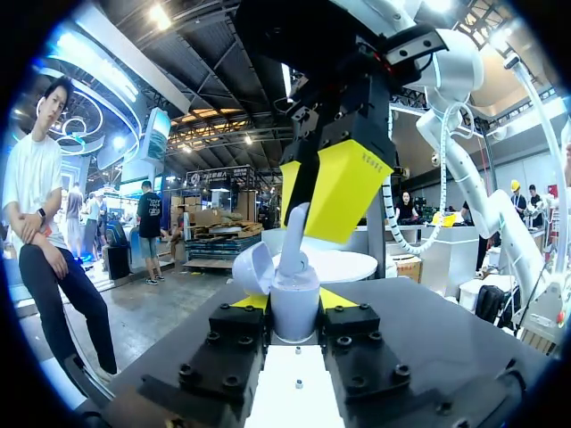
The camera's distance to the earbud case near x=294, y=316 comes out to eight centimetres.
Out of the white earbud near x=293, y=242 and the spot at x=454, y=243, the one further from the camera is the spot at x=454, y=243.
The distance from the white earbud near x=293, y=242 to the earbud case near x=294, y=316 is four centimetres.
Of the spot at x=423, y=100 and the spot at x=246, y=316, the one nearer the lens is the spot at x=246, y=316.
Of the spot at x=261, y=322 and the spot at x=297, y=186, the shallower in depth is the spot at x=261, y=322.
